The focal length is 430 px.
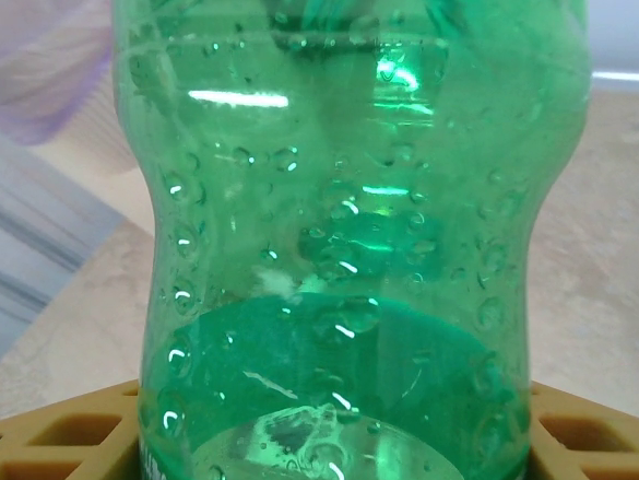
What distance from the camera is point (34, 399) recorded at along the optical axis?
1.686 feet

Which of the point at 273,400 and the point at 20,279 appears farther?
the point at 20,279

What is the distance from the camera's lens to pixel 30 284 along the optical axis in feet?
2.121

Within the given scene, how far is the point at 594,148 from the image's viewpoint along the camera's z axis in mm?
413

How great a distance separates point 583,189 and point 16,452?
17.60 inches

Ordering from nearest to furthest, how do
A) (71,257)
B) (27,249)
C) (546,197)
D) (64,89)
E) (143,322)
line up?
1. (64,89)
2. (546,197)
3. (143,322)
4. (27,249)
5. (71,257)

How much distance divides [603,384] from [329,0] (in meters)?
0.341

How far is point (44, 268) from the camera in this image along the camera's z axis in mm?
655

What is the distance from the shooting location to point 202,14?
2.93 inches

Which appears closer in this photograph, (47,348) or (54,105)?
(54,105)

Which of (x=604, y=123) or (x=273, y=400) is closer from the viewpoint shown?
(x=273, y=400)

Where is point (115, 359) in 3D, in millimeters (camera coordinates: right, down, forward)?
(-236, 138, 500)

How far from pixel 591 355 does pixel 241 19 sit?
351 millimetres

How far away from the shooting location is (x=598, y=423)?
0.227 feet

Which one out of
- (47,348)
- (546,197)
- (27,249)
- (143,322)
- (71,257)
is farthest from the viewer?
(71,257)

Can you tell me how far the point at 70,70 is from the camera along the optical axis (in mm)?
255

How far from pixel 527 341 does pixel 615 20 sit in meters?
0.399

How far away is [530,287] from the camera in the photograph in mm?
364

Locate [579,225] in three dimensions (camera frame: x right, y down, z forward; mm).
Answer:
(231, -13, 377)

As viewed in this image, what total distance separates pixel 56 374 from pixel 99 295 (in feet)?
0.346

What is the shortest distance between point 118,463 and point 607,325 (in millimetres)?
364

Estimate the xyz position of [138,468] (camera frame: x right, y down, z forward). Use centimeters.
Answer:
(-2.8, 3.5, 6.7)

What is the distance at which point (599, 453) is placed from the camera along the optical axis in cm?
6.0
